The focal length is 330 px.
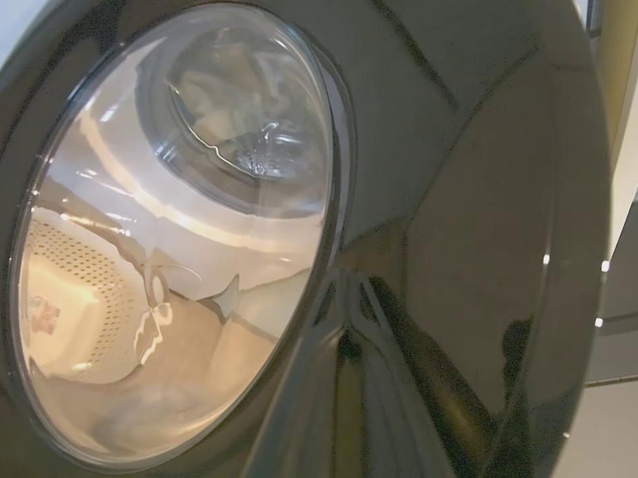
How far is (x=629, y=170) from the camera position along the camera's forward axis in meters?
0.339

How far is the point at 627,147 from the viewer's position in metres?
0.328

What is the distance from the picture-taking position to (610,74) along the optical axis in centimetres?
29.6

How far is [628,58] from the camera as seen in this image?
27.2 cm
